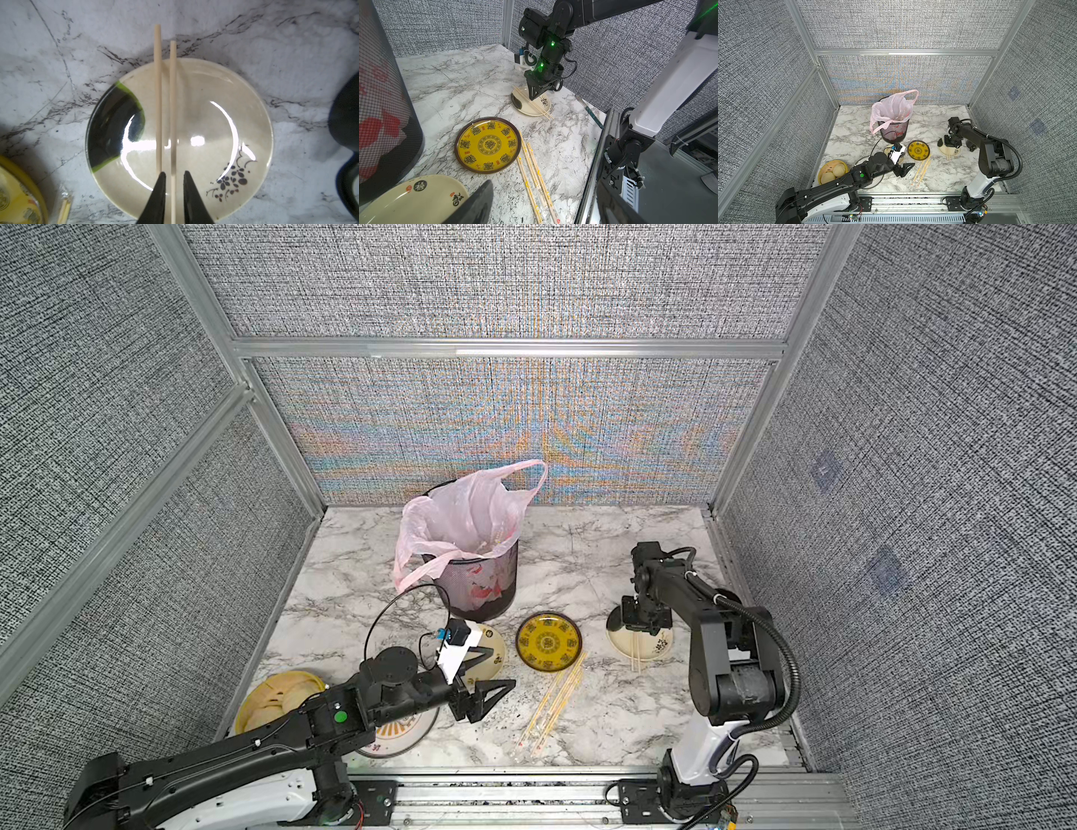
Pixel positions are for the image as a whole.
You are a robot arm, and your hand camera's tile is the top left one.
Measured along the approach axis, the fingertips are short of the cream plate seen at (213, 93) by 34 millimeters.
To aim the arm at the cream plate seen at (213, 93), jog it 31 millimeters to the right and 53 millimeters up.
